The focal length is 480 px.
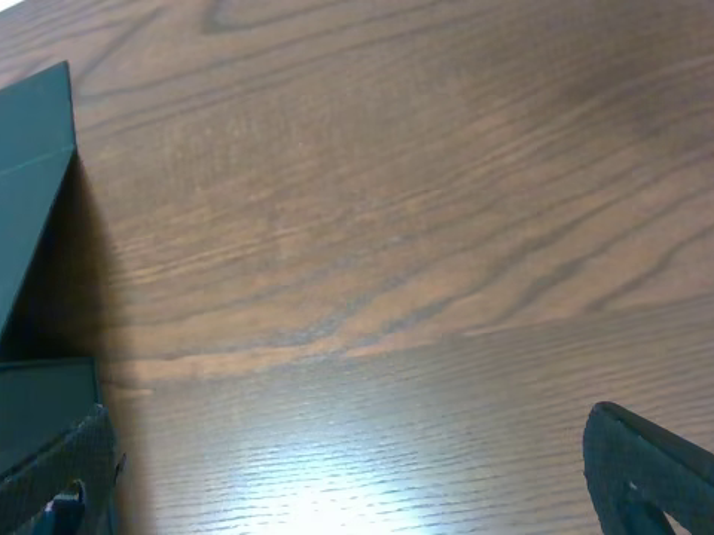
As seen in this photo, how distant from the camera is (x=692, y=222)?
0.837ft

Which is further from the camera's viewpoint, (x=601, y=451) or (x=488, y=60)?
(x=488, y=60)

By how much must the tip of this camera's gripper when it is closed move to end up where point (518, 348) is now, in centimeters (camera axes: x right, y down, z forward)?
(9.3, 1.1, 17.6)

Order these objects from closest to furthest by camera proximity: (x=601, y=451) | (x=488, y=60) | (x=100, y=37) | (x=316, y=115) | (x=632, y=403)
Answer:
1. (x=601, y=451)
2. (x=632, y=403)
3. (x=488, y=60)
4. (x=316, y=115)
5. (x=100, y=37)

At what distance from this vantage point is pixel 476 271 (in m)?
0.282

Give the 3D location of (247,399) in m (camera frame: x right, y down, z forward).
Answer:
(-0.071, 0.086, 0.312)

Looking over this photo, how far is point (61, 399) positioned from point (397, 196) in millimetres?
257

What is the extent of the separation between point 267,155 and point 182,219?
77mm

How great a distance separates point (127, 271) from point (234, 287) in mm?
90

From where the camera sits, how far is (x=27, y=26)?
1.319ft

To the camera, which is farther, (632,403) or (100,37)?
(100,37)

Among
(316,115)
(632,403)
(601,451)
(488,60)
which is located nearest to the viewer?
(601,451)

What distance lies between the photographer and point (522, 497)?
10.36 inches

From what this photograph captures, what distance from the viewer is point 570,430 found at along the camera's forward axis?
260 mm

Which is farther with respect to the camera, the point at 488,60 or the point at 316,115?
the point at 316,115

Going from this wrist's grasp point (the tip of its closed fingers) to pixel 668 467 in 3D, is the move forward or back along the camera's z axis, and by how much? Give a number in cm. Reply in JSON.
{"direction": "back", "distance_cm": 2.5}

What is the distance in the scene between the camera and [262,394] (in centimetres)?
30.9

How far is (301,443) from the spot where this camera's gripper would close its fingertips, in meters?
0.220

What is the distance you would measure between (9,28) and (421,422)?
0.470m

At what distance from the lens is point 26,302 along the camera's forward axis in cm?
37.1

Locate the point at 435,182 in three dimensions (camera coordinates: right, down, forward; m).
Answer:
(0.047, -0.052, 0.294)

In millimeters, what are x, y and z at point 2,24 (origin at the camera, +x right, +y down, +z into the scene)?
(-312, -214, 410)

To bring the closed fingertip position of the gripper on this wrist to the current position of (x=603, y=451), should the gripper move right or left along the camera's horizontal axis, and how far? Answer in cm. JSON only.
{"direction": "right", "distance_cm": 4.7}

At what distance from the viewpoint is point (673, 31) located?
26.7 cm

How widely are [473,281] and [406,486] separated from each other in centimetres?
12.5

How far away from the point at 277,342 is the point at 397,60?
0.197 m

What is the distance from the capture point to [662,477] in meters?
0.070
